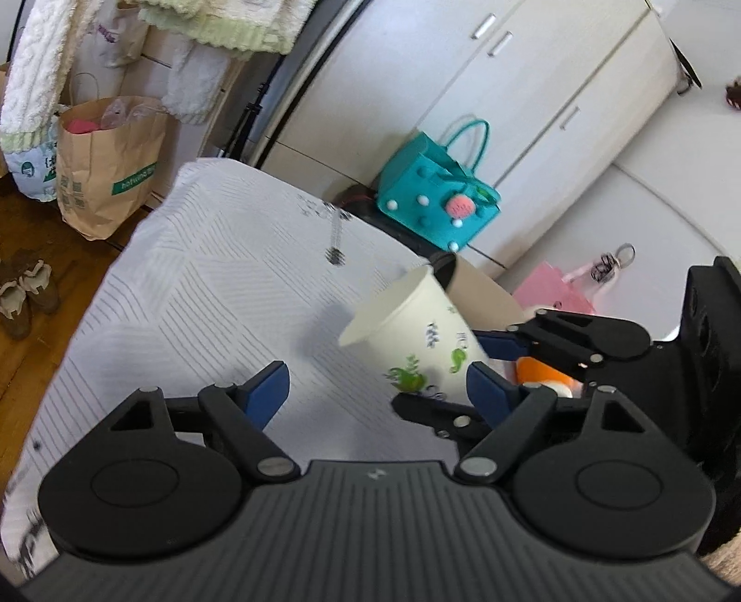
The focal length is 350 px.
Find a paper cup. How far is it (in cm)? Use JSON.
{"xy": [407, 333], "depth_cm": 15.2}
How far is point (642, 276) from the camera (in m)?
0.836
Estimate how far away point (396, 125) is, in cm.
86.6
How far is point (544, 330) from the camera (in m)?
0.190
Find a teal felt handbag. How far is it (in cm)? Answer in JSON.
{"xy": [433, 195], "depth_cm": 82.3}
